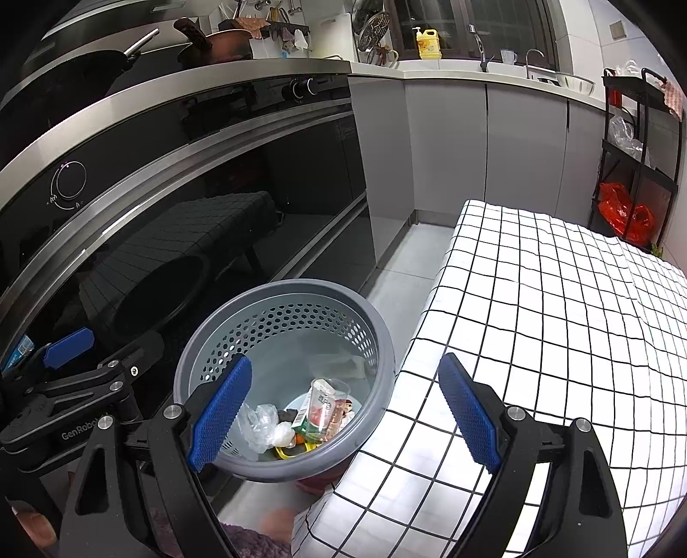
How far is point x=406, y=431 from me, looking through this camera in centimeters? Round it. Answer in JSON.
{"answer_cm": 21}

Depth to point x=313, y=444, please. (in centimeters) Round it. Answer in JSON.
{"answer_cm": 41}

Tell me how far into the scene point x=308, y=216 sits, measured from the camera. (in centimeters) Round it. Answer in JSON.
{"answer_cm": 56}

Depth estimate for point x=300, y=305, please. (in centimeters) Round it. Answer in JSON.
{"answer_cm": 39}

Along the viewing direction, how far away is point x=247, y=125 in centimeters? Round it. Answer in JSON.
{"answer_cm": 35}

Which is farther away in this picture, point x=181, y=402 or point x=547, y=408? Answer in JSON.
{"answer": "point x=181, y=402"}

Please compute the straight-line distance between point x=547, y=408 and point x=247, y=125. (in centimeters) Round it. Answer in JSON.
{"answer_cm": 56}

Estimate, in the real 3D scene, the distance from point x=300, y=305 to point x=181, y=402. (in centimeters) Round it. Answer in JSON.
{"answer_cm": 22}

